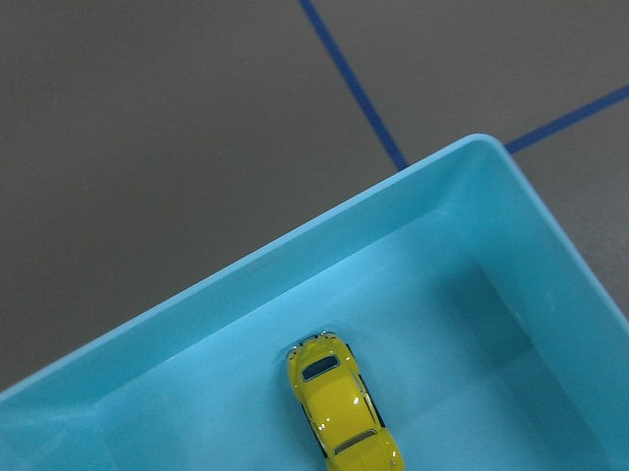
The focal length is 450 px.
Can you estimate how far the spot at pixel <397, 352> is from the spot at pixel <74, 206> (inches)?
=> 11.0 in or so.
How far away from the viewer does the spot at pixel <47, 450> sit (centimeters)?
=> Somewhere near 27.2 cm.
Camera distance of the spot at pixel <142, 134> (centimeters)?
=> It's roughly 38.0 cm from the lens.
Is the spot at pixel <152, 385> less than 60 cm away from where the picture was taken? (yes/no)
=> yes
